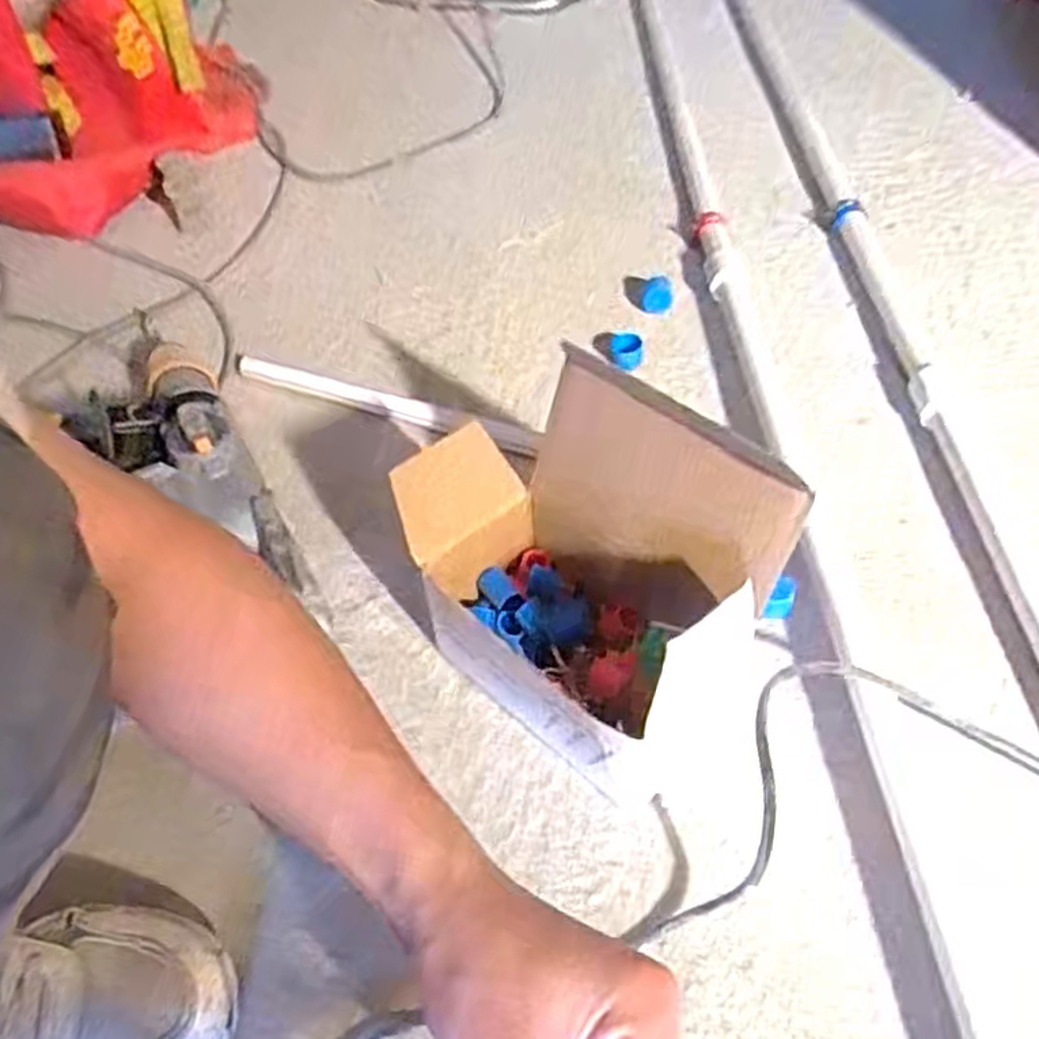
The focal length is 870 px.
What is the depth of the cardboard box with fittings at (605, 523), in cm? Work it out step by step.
Edges: (393, 467), (740, 667)
True span ≈ 24.4 cm
Span in the image = √((740 − 393)² + (667 − 467)²) = 401 px
Depth = focal length × true span / span in the image = 870 × 24.4 / 401 = 52.9 cm
